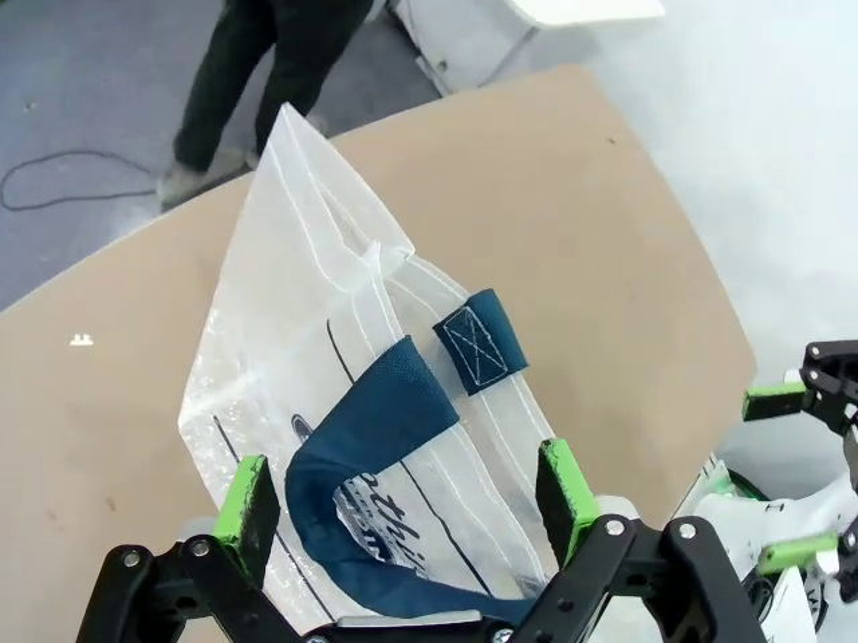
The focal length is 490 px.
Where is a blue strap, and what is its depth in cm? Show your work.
Pixel: (477, 335)
Edges: (462, 307), (500, 379)
Size in pixels = sqrt((500 - 462)^2 + (379 - 307)^2) = 81 px
True size ≈ 3.6 cm
Distance from the camera = focal length * true size / size in pixels = 490 * 3.6 / 81 = 21.8 cm
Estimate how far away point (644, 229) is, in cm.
65.2
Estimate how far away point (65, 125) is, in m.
1.15
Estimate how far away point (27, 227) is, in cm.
105.4
